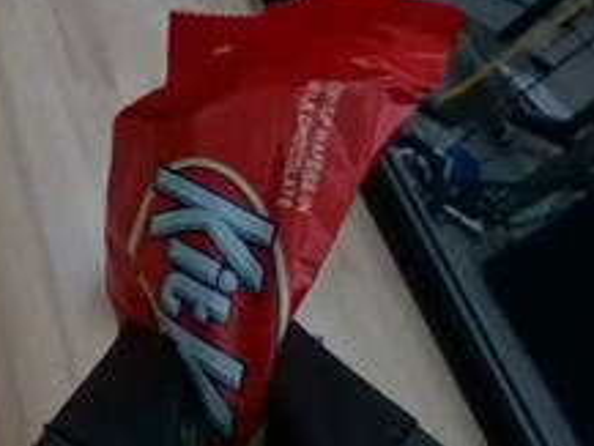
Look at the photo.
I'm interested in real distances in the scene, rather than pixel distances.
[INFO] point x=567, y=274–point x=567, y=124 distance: 89.8 centimeters
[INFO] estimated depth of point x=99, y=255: 32.5 centimeters
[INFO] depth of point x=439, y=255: 48.1 centimeters
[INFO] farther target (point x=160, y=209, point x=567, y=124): point x=567, y=124
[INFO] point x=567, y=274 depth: 253.9 centimeters
